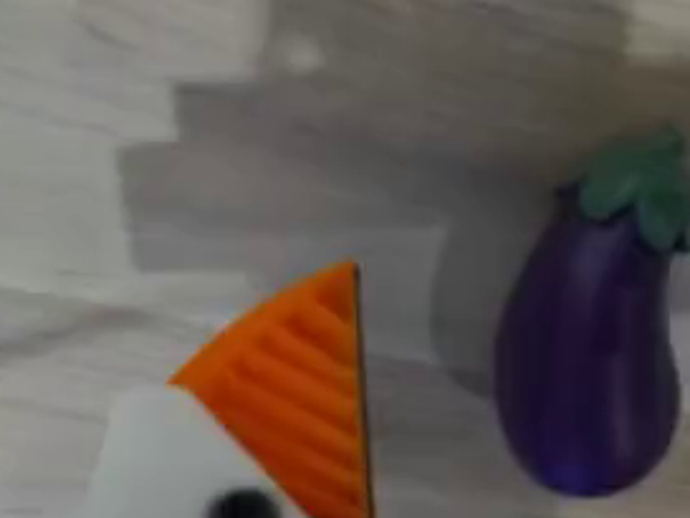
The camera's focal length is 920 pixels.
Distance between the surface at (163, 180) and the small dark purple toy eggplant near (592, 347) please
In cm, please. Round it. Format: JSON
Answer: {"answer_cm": 10}
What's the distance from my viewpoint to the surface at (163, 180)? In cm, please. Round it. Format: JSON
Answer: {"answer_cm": 22}
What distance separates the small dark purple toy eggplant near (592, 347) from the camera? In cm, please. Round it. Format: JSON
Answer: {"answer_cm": 20}
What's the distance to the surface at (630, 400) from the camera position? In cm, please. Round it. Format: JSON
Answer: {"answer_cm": 20}
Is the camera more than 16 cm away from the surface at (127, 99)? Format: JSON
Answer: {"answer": true}
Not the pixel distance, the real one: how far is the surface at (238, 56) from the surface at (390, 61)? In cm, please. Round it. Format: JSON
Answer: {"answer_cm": 3}
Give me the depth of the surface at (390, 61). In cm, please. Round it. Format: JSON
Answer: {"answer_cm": 21}
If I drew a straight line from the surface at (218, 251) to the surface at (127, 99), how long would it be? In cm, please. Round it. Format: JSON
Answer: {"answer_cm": 4}
